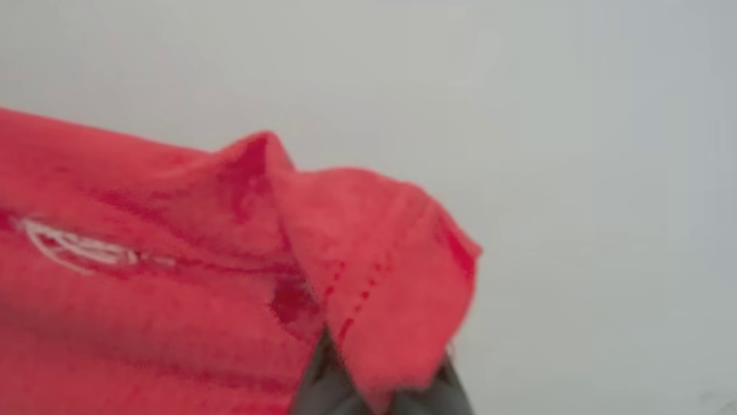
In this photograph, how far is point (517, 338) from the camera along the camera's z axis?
1.534ft

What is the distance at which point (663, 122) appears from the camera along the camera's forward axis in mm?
392

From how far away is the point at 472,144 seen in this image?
409 millimetres

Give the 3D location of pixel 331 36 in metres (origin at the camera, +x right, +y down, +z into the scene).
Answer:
(-0.025, -0.115, 0.391)

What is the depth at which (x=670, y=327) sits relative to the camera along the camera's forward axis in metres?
0.449

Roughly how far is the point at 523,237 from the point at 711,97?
15.7cm

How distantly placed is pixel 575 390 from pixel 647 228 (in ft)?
0.534

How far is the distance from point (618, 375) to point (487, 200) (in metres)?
0.204

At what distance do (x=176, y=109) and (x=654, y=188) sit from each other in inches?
13.88

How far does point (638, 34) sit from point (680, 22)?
2.8 cm

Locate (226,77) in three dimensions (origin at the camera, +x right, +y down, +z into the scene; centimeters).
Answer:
(-10.0, -9.1, 40.6)

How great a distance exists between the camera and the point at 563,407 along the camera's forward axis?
0.492m

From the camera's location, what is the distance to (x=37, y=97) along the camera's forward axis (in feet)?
1.377

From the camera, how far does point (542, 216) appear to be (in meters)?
0.424

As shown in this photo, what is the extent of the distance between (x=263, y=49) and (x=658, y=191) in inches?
11.84

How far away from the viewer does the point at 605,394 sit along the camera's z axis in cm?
48.3

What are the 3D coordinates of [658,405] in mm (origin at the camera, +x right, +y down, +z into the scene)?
(260, 176, 481)

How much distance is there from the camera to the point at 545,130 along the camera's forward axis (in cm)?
40.1
